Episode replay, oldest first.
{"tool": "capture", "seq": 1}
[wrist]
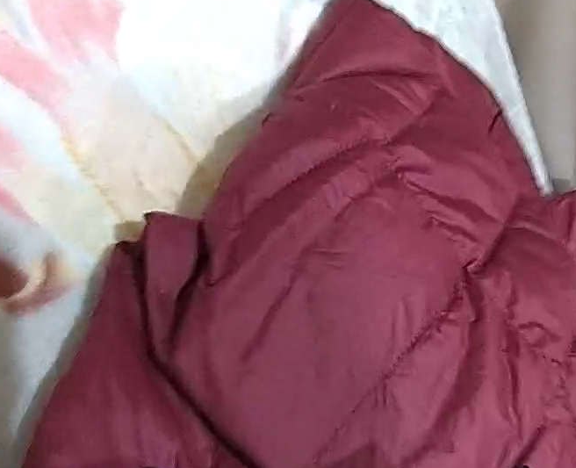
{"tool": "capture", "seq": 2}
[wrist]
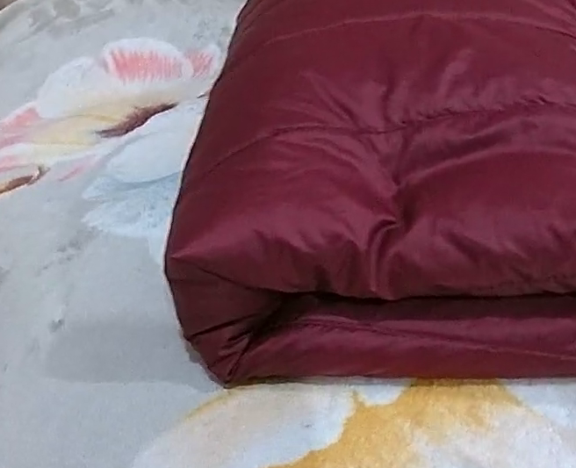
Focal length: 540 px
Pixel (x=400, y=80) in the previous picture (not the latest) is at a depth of twenty-two centimetres.
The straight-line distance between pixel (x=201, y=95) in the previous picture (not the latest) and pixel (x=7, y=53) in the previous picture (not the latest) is seven centimetres.
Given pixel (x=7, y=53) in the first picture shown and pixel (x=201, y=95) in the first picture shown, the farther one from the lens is pixel (x=201, y=95) in the first picture shown.
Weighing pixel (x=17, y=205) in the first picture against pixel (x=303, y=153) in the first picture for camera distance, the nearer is pixel (x=17, y=205) in the first picture.
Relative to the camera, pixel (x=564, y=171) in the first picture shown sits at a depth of thirty-five centimetres.
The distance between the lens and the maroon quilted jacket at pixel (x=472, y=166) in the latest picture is sixteen centimetres.
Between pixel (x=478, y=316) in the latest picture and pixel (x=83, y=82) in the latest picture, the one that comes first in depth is pixel (x=478, y=316) in the latest picture.
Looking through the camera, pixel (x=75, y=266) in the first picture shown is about fourteen centimetres away.
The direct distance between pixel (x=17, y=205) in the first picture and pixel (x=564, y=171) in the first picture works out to thirty-five centimetres.
